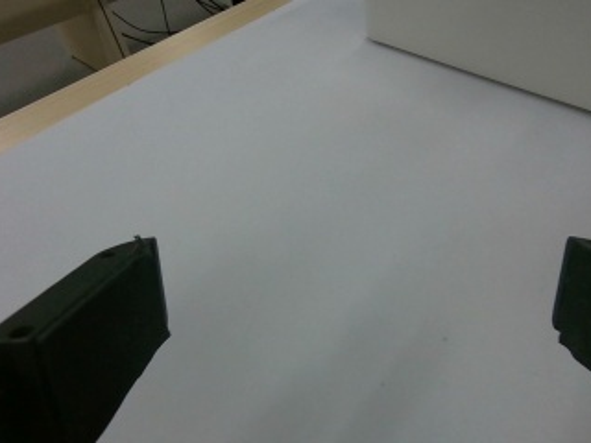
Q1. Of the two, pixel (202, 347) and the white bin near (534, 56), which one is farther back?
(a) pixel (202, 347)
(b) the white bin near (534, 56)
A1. b

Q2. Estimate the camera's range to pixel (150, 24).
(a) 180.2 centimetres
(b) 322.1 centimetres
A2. a

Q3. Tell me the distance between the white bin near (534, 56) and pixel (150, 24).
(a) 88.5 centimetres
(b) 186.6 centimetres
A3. b

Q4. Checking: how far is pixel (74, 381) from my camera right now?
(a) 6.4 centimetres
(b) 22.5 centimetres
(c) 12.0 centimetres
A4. a

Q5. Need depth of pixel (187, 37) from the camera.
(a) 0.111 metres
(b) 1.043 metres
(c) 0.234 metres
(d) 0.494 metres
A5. d

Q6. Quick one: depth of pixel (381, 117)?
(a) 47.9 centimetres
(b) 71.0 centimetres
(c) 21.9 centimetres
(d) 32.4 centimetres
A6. d

